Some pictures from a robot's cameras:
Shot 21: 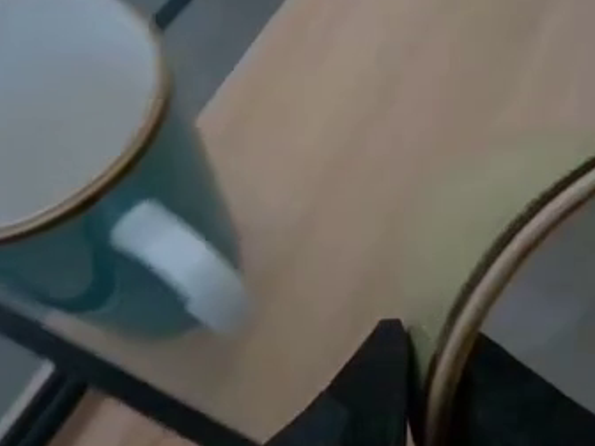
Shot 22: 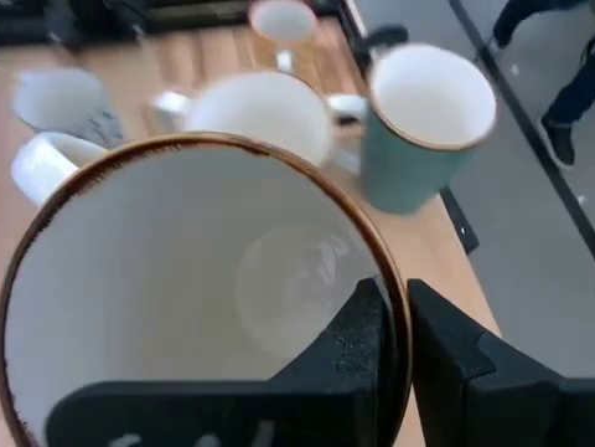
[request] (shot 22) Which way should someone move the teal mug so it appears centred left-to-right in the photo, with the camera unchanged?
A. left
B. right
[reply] A
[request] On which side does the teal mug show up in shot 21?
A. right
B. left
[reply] B
